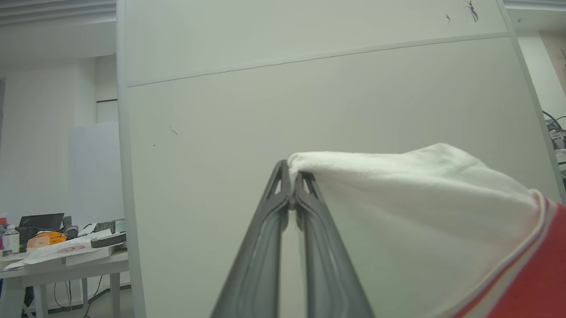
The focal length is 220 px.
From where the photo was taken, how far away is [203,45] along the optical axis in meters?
0.55

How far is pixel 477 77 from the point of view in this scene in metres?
0.56

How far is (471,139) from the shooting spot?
53.4 cm

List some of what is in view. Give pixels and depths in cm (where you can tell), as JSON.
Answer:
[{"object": "white sleeve", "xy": [420, 199]}, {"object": "pale partition wall", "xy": [309, 111], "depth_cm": 53.2}, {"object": "cluttered desk", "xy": [58, 256], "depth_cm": 51.7}]

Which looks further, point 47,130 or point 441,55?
point 47,130

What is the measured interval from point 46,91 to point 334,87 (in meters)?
2.87

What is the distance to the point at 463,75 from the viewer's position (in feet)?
1.83

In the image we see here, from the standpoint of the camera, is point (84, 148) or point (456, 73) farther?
point (84, 148)

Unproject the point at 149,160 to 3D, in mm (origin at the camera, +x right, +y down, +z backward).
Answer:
(-308, 19, -498)

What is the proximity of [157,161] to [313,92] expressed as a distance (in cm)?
40.9

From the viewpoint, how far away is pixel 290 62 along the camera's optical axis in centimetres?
54.9

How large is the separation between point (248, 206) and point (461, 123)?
57.6 cm

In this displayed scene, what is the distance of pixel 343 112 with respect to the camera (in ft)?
1.75

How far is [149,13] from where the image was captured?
1.839ft

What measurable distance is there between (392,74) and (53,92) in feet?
9.59

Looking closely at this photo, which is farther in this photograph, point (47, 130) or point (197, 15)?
point (47, 130)

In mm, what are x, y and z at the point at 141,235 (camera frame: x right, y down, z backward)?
(-313, 185, -470)

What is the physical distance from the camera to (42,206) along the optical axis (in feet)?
5.96
